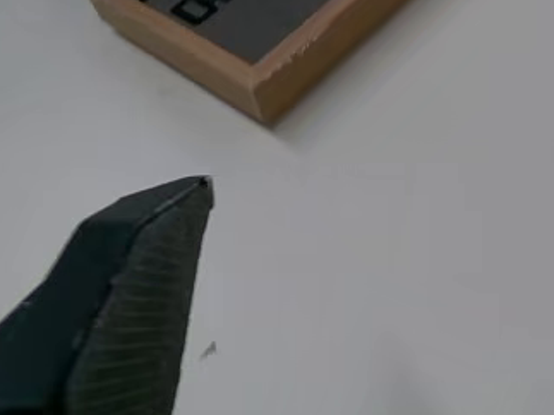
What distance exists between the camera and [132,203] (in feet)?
0.289

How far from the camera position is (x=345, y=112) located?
26.9 centimetres

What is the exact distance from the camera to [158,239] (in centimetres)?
8.3

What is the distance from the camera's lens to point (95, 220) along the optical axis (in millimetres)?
81

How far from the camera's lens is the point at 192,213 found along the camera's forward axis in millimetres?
97

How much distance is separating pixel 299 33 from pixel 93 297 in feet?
0.686

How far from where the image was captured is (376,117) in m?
0.264

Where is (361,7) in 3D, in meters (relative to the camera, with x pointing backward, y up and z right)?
(-0.270, 0.082, 0.034)

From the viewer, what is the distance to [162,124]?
290 millimetres

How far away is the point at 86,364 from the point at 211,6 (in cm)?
24.2

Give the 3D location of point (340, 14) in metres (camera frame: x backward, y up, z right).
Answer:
(-0.264, 0.077, 0.025)

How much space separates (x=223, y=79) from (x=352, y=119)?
53 mm

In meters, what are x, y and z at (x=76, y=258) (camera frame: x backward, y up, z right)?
(-0.075, -0.005, -0.021)

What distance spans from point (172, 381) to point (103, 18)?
267mm

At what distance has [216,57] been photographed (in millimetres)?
265

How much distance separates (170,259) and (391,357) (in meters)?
0.127

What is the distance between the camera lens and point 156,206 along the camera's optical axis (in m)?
0.086
